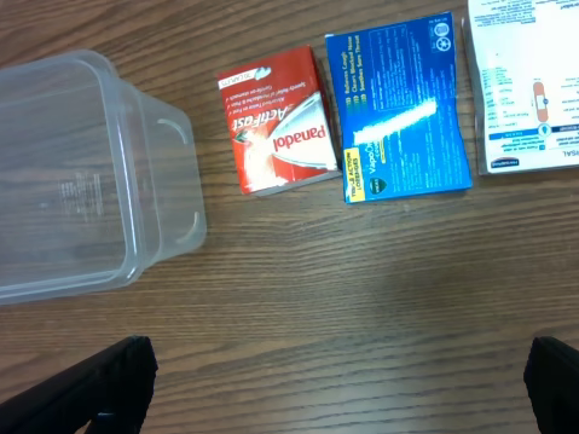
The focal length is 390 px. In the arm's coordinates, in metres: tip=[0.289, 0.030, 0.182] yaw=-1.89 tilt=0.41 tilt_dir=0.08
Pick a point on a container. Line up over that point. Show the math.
Container: pixel (79, 201)
Where the gripper would land: (380, 251)
Error right in the picture ~ -0.256 m
Error up in the picture ~ 0.033 m
Picture right, in the arm's axes = (cos(yaw), sin(yaw)) = (cos(-1.89), sin(-1.89)) = (-0.314, -0.949)
Picture up, in the arm's axes = (-sin(yaw), cos(yaw)) = (0.949, -0.314)
Move = error right * picture right + error up * picture up = -0.256 * (-0.314, -0.949) + 0.033 * (0.949, -0.314) = (0.112, 0.233) m
Goal = tip + move = (0.289, 0.030) + (0.112, 0.233) = (0.401, 0.263) m
Length of the move = sqrt(0.112**2 + 0.233**2) = 0.259 m
Lined up to begin with (within 0.02 m)? 0.259 >= 0.02, so no
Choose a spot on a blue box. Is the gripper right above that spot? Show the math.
Blue box: pixel (393, 68)
Where the gripper would land: (380, 251)
Error right in the picture ~ 0.008 m
Error up in the picture ~ 0.122 m
Picture right, in the arm's axes = (cos(yaw), sin(yaw)) = (cos(-1.89), sin(-1.89)) = (-0.314, -0.949)
Picture up, in the arm's axes = (-sin(yaw), cos(yaw)) = (0.949, -0.314)
Move = error right * picture right + error up * picture up = 0.008 * (-0.314, -0.949) + 0.122 * (0.949, -0.314) = (0.113, -0.046) m
Goal = tip + move = (0.289, 0.030) + (0.113, -0.046) = (0.402, -0.016) m
Length of the move = sqrt(0.113**2 + (-0.046)**2) = 0.122 m
Lined up (within 0.02 m)? 0.122 >= 0.02, so no
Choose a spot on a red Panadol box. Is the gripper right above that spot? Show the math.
Red Panadol box: pixel (272, 92)
Where the gripper would land: (380, 251)
Error right in the picture ~ -0.073 m
Error up in the picture ~ 0.110 m
Picture right, in the arm's axes = (cos(yaw), sin(yaw)) = (cos(-1.89), sin(-1.89)) = (-0.314, -0.949)
Picture up, in the arm's axes = (-sin(yaw), cos(yaw)) = (0.949, -0.314)
Move = error right * picture right + error up * picture up = -0.073 * (-0.314, -0.949) + 0.110 * (0.949, -0.314) = (0.127, 0.035) m
Goal = tip + move = (0.289, 0.030) + (0.127, 0.035) = (0.416, 0.065) m
Length of the move = sqrt(0.127**2 + 0.035**2) = 0.132 m
Lined up (within 0.02 m)? 0.132 >= 0.02, so no
